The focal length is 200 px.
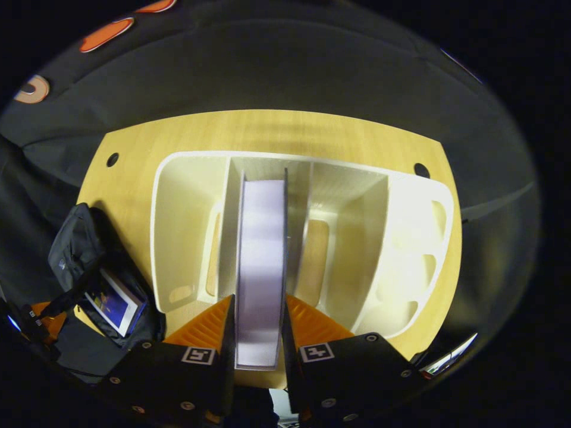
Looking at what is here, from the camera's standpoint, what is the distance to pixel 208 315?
100 millimetres

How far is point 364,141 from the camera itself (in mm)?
382

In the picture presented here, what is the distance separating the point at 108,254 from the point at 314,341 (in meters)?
0.46

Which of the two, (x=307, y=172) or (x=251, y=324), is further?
(x=307, y=172)

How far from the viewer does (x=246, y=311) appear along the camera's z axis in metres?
0.12

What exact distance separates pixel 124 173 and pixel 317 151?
50.0cm

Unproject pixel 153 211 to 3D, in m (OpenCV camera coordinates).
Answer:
(-0.144, -0.004, 0.174)

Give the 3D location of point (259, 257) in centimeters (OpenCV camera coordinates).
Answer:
(-1.8, 3.5, 13.2)

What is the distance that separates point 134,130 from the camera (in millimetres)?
401

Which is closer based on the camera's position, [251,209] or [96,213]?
[251,209]

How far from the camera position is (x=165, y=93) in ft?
0.89

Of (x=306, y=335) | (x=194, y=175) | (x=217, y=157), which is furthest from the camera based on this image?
(x=194, y=175)

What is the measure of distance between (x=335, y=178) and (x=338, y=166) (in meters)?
0.03

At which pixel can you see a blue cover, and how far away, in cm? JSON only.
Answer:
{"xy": [113, 300], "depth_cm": 25.0}

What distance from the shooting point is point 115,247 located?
301 millimetres

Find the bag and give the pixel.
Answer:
(75,250)

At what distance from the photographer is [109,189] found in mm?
360

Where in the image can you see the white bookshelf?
(404, 238)

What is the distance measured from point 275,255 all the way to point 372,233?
125 mm

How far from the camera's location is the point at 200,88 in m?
0.28
